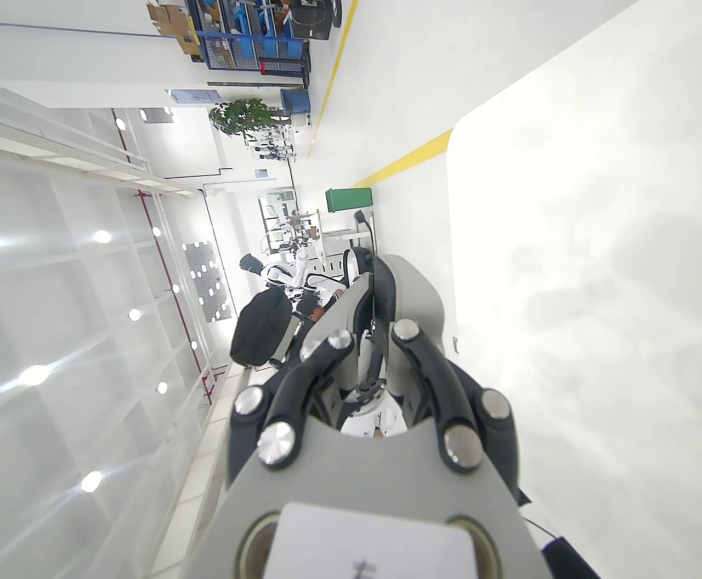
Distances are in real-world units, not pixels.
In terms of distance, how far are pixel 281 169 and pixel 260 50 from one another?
2.93 meters

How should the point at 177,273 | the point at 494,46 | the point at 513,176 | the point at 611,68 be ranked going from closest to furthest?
the point at 611,68
the point at 513,176
the point at 494,46
the point at 177,273

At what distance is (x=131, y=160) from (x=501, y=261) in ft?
25.98

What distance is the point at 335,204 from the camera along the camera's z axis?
255.1 cm

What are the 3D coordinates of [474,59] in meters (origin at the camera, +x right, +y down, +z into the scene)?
(0.473, -0.979, 1.133)

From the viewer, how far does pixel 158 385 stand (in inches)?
207.08

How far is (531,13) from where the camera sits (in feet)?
2.86

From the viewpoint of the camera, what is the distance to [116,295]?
4.75 metres

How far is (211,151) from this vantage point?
6.13m

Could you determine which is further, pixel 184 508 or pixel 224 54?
pixel 184 508

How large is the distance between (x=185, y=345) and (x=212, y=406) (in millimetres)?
1864

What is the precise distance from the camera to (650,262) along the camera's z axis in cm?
20.6

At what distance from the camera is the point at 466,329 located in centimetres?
45.3

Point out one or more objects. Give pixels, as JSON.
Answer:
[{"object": "zip tie", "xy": [372, 236]}]

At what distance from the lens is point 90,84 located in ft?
12.04

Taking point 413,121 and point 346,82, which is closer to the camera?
point 413,121

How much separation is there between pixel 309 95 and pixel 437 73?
4.27 m

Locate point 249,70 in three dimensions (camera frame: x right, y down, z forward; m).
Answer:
(-2.102, -3.433, 4.190)
